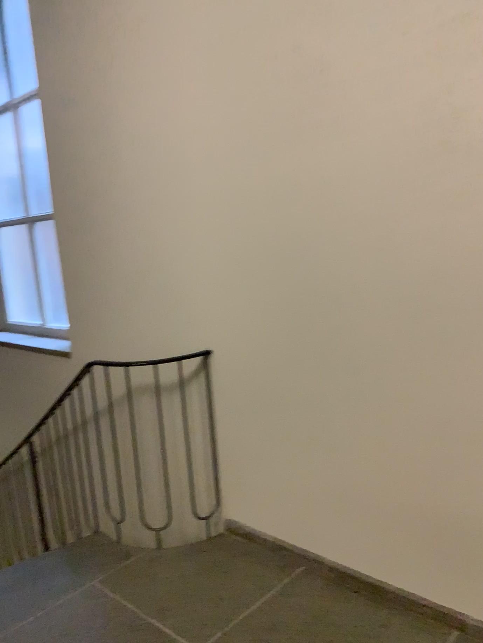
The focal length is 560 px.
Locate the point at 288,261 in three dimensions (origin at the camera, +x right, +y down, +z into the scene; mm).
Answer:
(190, -243, 2259)

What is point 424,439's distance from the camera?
1.97 metres

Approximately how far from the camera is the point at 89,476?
11.8 ft

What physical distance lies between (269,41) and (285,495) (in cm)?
189

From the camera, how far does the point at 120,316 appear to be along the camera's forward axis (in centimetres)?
315

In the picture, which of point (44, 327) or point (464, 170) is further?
point (44, 327)

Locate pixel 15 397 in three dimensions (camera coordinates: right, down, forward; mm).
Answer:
(-1756, 596, 4328)

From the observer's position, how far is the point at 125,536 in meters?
3.52

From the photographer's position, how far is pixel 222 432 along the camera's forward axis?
271 cm

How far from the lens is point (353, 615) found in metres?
2.09

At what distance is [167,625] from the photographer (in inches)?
83.0

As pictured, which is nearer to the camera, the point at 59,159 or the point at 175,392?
the point at 175,392

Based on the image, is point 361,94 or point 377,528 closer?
point 361,94

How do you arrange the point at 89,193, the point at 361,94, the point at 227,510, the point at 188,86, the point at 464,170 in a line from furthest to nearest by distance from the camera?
the point at 89,193, the point at 227,510, the point at 188,86, the point at 361,94, the point at 464,170

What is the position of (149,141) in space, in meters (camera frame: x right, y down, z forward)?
(-0.45, -0.89, 2.72)

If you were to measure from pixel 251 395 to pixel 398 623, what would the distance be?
1052 millimetres

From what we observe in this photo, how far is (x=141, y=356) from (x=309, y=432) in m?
1.15

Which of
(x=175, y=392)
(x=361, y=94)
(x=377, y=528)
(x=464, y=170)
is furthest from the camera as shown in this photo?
(x=175, y=392)

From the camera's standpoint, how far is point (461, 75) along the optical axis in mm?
1662

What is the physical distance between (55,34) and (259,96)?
64.8 inches

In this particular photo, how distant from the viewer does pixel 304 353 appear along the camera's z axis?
2.29 metres

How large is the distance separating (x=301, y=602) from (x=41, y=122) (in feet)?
9.86

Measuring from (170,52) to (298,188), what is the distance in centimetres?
96
